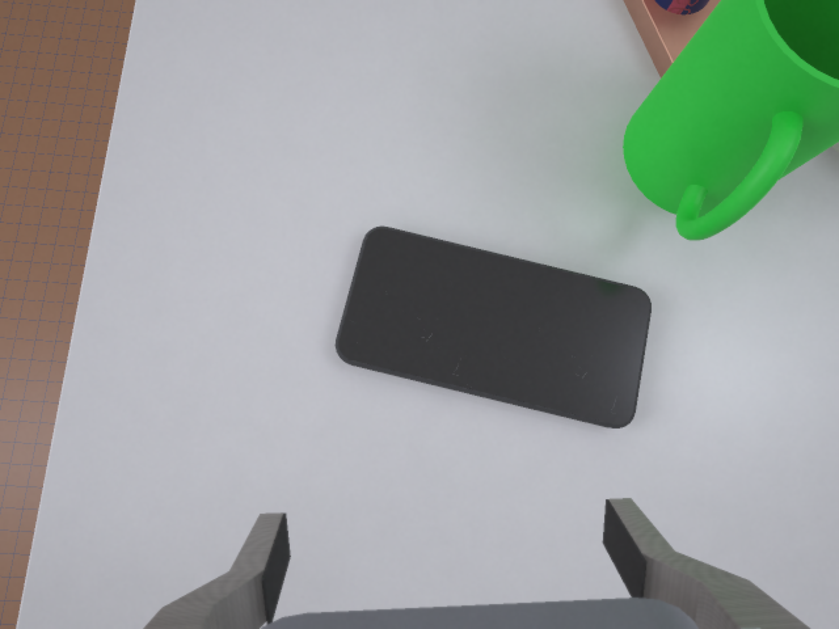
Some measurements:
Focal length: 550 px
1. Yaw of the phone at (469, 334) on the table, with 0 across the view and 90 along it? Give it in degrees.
13
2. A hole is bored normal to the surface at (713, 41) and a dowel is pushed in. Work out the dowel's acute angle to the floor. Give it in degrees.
0
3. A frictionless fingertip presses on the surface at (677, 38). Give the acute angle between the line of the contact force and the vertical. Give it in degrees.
0
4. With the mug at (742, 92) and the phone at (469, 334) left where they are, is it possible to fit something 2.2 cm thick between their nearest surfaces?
yep
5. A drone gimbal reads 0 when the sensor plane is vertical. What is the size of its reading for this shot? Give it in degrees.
79
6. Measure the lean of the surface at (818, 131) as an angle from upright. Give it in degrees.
0
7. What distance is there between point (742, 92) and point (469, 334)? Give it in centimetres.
15.2
